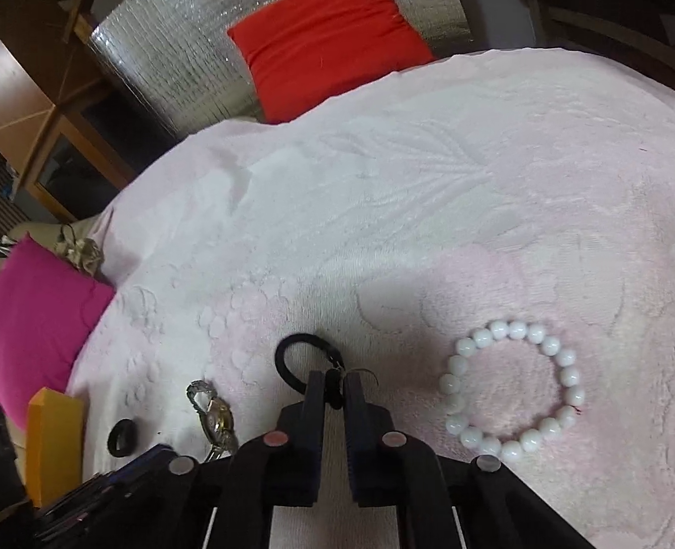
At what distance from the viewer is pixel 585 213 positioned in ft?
0.461

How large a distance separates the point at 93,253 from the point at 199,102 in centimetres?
58.5

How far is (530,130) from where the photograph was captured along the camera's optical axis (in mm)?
205

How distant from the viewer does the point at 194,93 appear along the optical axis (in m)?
0.771

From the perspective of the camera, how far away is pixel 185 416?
0.654 ft

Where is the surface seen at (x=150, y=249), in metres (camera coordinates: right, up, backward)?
(-0.357, 0.054, -0.508)

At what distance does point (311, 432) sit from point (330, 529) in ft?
0.257

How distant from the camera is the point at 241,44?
617 millimetres

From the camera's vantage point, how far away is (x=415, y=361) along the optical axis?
5.63 inches

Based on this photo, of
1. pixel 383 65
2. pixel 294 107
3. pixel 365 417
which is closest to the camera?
pixel 365 417

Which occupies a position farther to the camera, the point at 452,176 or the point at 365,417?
the point at 452,176

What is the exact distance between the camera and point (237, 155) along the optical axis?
1.496 feet

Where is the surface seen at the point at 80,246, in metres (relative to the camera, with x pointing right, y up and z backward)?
(-0.555, 0.076, -0.490)

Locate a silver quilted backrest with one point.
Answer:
(185,49)

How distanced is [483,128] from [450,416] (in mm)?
242

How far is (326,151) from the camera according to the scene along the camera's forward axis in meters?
0.333

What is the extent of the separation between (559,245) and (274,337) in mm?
186

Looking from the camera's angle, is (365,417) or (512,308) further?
(512,308)
